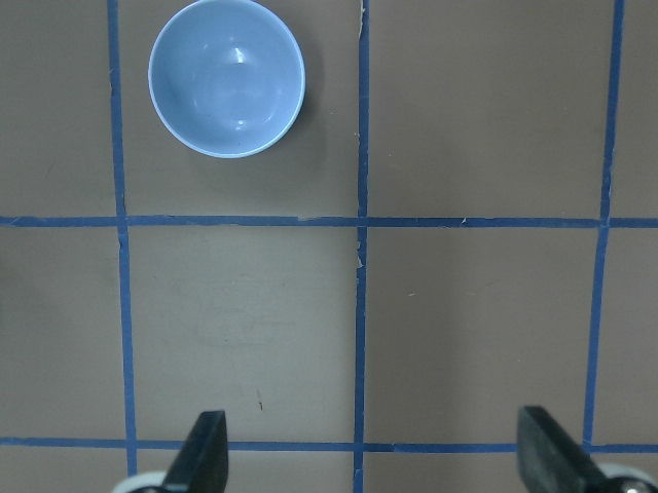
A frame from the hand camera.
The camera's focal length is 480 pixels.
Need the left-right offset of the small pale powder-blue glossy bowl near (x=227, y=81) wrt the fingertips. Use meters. left 0.115 m
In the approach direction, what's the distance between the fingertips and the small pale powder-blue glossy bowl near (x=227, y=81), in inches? 12.5 in
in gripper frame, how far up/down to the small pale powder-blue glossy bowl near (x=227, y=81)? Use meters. up 0.183 m
